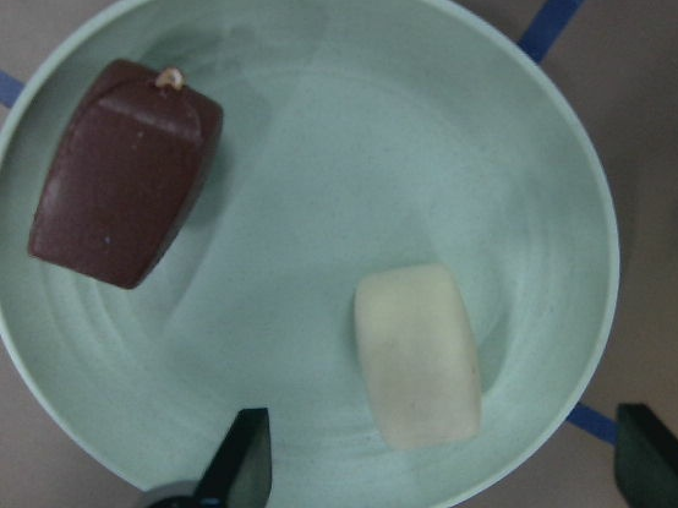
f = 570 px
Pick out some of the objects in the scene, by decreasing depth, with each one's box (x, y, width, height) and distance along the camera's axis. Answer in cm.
1. white rectangular block: [355, 264, 126, 185]; 17.5 cm
2. dark brown block: [28, 60, 195, 228]; 14.5 cm

